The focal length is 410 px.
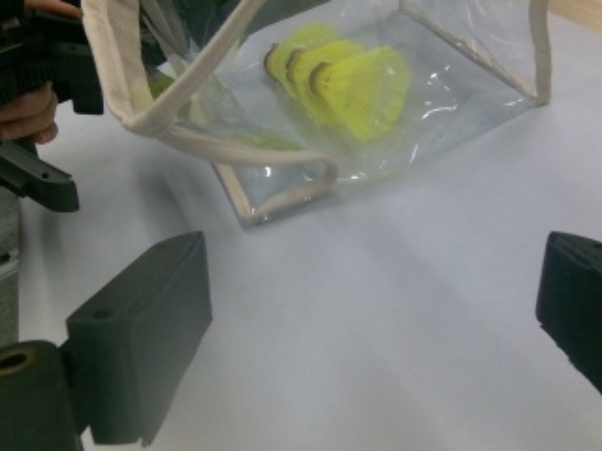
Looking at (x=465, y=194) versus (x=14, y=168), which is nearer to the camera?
(x=14, y=168)

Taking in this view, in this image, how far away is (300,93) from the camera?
1.044ft

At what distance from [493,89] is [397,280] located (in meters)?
0.19

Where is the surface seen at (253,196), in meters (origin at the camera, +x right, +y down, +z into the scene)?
(-0.033, -0.020, 0.291)

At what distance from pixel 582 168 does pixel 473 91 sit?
0.11 meters

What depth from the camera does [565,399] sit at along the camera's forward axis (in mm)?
175

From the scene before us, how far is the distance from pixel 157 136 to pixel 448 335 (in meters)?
0.17

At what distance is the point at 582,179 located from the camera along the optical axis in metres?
0.24

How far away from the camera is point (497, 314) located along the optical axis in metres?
0.21

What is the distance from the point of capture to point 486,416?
0.587 ft

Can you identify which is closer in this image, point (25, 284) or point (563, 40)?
point (25, 284)

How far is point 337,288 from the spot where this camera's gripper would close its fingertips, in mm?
129

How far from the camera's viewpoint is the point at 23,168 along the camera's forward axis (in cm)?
19.5

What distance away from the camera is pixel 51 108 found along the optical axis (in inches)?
10.76

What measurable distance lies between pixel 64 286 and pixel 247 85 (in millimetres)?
228

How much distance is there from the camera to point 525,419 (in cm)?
17.4

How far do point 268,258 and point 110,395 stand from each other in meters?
0.20

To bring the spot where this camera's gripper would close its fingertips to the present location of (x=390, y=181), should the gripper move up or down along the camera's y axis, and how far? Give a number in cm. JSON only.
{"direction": "up", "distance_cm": 3.7}

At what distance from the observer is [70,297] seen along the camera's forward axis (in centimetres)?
27.7

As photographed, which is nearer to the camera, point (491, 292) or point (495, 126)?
point (491, 292)

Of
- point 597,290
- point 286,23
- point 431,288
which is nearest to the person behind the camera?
point 597,290

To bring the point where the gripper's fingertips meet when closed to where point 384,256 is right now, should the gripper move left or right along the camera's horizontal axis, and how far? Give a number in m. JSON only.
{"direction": "right", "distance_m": 0.032}

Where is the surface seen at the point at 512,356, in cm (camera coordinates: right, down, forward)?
(10.4, 6.4, 19.2)

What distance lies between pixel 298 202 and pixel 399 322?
0.11 m

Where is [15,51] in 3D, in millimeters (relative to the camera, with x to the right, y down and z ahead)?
(-154, -95, 234)

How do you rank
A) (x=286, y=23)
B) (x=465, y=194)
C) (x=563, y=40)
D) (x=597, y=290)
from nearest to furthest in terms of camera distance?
1. (x=597, y=290)
2. (x=465, y=194)
3. (x=563, y=40)
4. (x=286, y=23)

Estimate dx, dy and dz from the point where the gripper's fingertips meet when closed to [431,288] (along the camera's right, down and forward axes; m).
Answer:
(0.055, 0.029, 0.112)
